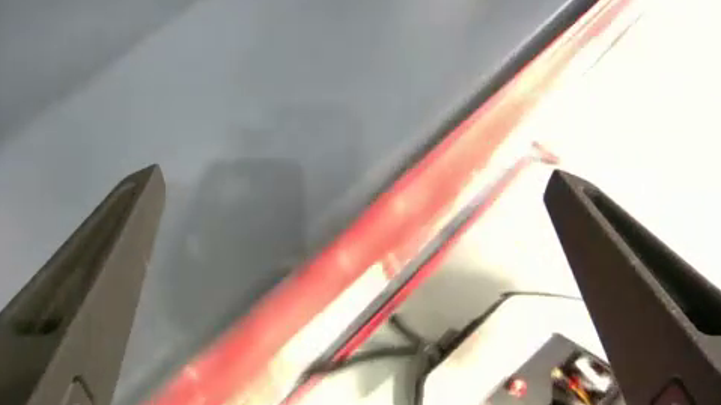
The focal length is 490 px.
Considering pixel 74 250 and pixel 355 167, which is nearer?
pixel 74 250

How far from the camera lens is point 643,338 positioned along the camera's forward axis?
0.315 ft

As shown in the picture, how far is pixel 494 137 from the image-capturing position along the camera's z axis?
255 millimetres

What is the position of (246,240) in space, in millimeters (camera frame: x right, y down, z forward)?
(-50, 17, 211)

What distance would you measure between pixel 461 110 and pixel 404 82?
0.099ft

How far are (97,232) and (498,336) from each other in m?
0.949

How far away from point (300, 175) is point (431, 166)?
0.061m

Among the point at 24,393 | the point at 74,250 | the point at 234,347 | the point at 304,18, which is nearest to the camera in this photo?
the point at 24,393

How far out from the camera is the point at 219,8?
0.249m

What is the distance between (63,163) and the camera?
21.8cm

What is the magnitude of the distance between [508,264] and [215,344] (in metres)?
1.058

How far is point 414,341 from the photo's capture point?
3.551 feet

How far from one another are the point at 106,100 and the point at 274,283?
0.123 meters

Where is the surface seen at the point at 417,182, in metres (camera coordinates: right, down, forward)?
(0.026, -0.009, 0.230)

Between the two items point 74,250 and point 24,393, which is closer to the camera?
point 24,393

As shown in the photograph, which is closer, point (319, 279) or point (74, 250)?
point (74, 250)

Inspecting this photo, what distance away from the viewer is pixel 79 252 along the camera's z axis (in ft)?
0.296

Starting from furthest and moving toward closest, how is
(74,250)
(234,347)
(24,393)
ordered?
(234,347)
(74,250)
(24,393)

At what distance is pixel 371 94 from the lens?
0.237m

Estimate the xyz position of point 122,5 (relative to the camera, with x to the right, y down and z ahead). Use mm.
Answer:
(-123, -102, 247)

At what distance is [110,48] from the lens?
0.782 feet

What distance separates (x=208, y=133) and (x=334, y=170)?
0.204ft

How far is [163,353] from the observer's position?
194 millimetres
